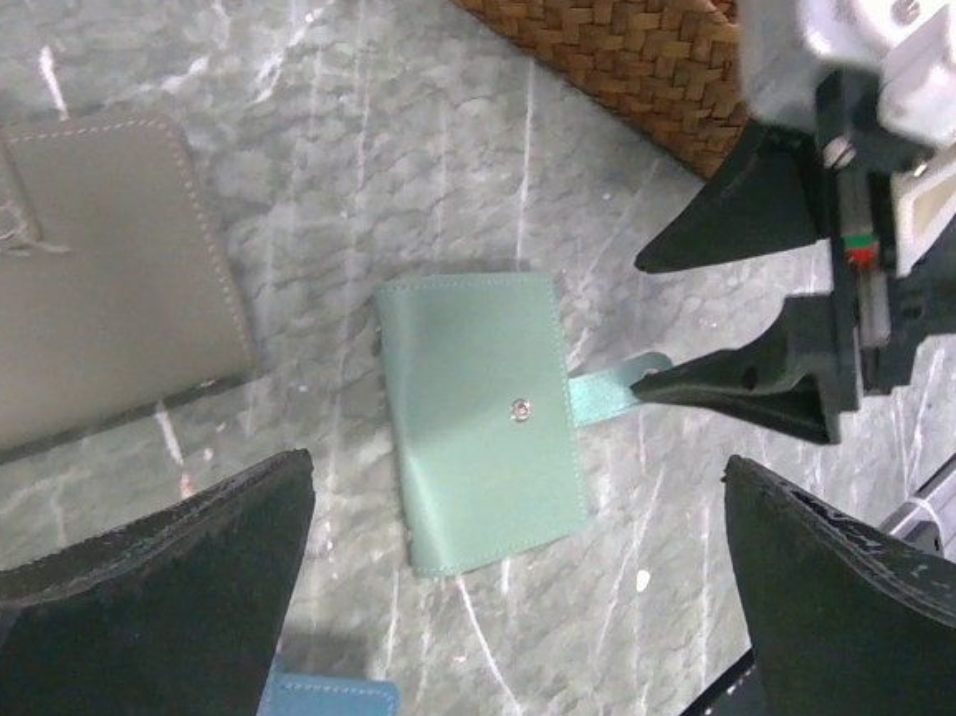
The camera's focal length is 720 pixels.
Q: If this photo were printed on thin paper, held up to a light and viewed from the back, on which side would the woven basket at (637, 40) be: left or right?
A: left
Q: Is a small leftward camera yaw a good way to centre the grey-brown wallet?
A: yes
